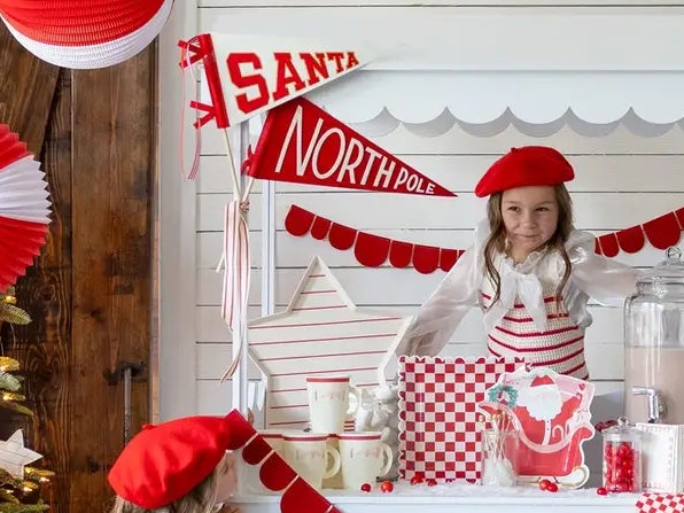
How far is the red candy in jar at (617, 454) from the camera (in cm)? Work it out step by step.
Opposite edges: (619, 423), (619, 493)
Physical size: about 13.9 cm
Apparent size = 493 - 423 = 70 px
Focal length: about 1720 px
Depth = focal length * physical size / apparent size = 1720 * 13.9 / 70 = 341.5 cm
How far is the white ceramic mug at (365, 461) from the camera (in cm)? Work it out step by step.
Opposite edges: (357, 433), (357, 491)
Physical size: about 11.3 cm
Apparent size = 491 - 433 = 58 px
Depth = focal length * physical size / apparent size = 1720 * 11.3 / 58 = 335.1 cm
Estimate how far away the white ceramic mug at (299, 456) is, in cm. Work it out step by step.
Opposite edges: (265, 440), (337, 440)
Physical size: about 14.0 cm
Apparent size = 337 - 265 = 72 px
Depth = focal length * physical size / apparent size = 1720 * 14.0 / 72 = 334.4 cm
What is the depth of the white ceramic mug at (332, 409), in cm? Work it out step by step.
Opposite edges: (329, 375), (329, 435)
Physical size: about 11.9 cm
Apparent size = 435 - 375 = 60 px
Depth = focal length * physical size / apparent size = 1720 * 11.9 / 60 = 341.1 cm
